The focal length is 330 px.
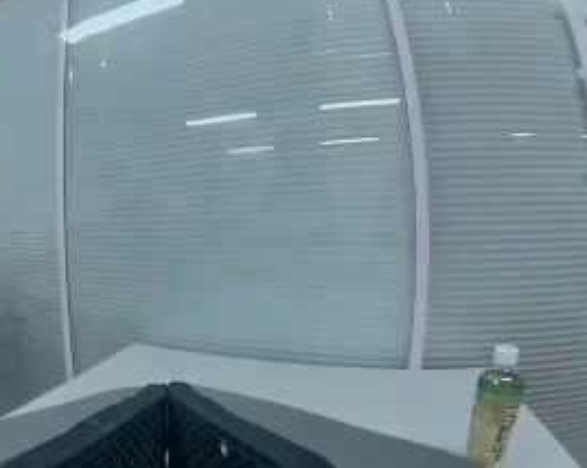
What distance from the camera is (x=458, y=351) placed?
857 millimetres

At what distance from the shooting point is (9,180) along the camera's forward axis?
3.116ft

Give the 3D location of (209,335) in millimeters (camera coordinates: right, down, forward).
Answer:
(-228, 295, 913)

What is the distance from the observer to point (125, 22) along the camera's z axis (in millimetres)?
896

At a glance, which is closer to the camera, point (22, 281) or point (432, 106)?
point (432, 106)

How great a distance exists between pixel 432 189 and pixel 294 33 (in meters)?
0.540

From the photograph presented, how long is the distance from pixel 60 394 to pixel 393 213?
898mm

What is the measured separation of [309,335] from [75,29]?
1312 millimetres

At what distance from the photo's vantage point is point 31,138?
936 millimetres

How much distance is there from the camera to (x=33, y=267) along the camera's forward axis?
0.956 meters

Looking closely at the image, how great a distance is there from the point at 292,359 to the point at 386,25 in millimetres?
923

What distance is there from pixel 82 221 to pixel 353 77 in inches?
36.78

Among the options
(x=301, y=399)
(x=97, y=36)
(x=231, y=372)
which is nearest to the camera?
(x=301, y=399)

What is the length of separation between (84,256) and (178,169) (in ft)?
1.480

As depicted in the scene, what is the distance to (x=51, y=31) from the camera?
912 millimetres

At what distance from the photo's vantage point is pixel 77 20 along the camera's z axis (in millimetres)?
910

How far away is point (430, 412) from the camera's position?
0.655m

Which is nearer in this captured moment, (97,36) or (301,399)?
(301,399)

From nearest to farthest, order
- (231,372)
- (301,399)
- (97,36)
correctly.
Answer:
(301,399) < (231,372) < (97,36)

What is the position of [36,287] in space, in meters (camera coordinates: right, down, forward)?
(-0.923, 0.214, 0.957)

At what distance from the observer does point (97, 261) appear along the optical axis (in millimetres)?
937

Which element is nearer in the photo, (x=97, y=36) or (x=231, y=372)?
(x=231, y=372)

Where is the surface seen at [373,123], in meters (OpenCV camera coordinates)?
(0.210, -0.273, 0.858)
